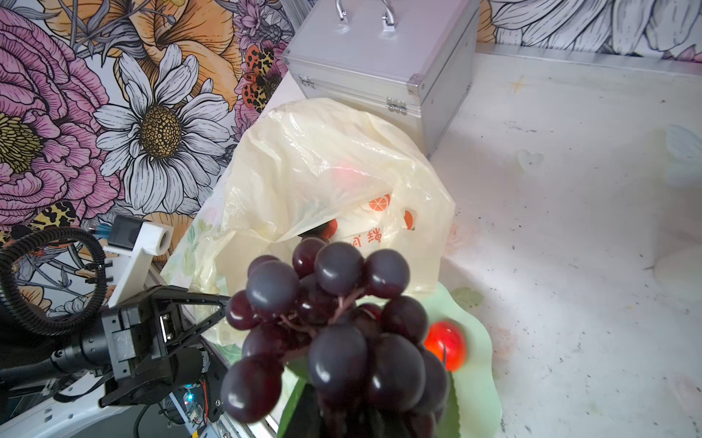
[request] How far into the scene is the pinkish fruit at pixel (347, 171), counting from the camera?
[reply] About 36.8cm
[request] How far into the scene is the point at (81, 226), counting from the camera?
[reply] About 50.0cm
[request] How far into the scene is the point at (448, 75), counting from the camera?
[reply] About 34.4cm
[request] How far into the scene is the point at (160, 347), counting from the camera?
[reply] About 25.2cm
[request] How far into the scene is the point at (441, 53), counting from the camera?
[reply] About 30.1cm
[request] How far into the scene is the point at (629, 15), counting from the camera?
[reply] About 34.7cm
